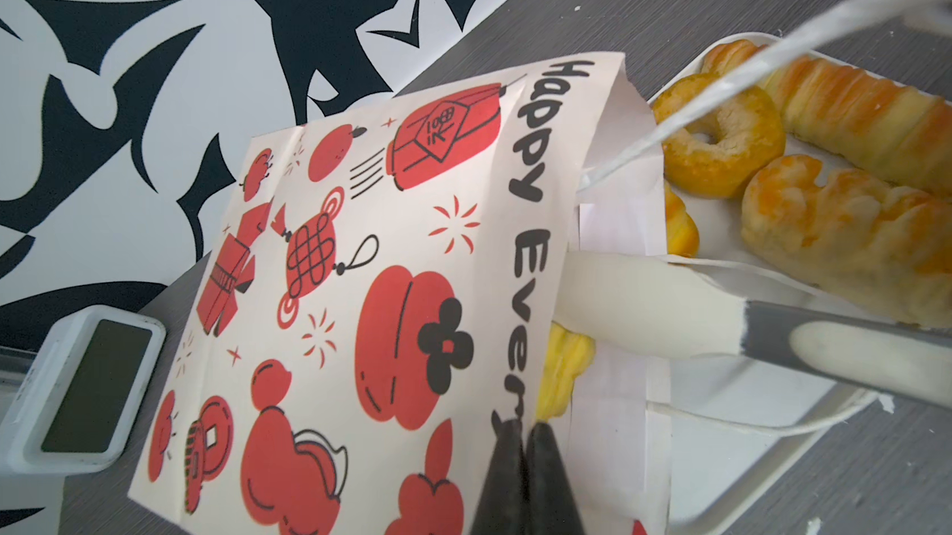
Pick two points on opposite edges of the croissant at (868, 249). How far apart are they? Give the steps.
Actual size ~ 6.0 cm
Edge pixels: (851, 300), (891, 187)
Size in the image = sqrt((891 - 851)**2 + (300 - 187)**2) = 120 px
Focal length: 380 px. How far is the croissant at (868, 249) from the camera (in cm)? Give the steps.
Depth = focal length * actual size / size in the image = 380 * 6.0 / 120 = 19.0 cm
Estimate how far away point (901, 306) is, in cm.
18.7
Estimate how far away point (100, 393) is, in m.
0.361
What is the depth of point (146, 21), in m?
0.358
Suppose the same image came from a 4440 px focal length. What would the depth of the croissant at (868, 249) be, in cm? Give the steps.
Depth = focal length * actual size / size in the image = 4440 * 6.0 / 120 = 222.0 cm
